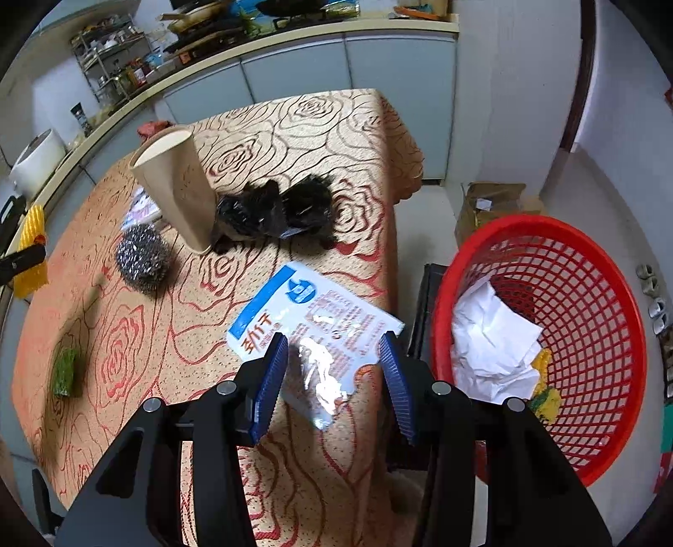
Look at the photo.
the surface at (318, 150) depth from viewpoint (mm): 229
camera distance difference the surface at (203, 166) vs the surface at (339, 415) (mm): 152
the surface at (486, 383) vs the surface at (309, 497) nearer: surface at (309, 497)
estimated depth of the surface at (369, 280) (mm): 147
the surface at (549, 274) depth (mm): 185
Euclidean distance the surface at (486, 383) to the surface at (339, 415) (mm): 150
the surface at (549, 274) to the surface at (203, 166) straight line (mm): 394
